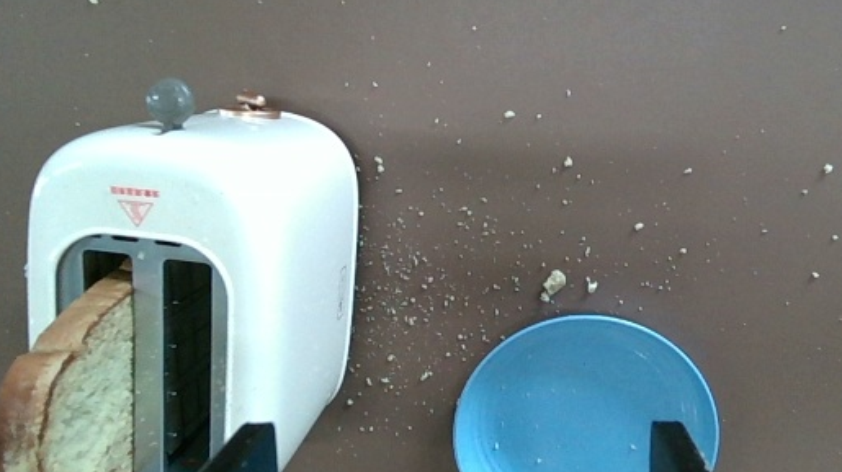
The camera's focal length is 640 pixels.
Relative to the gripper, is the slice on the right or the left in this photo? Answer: Left
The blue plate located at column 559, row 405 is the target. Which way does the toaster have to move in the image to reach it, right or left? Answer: Right
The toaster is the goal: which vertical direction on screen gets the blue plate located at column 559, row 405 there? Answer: Up
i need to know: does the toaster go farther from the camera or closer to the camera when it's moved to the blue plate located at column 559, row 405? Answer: Farther
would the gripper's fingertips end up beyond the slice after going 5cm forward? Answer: No
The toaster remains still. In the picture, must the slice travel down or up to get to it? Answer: Up
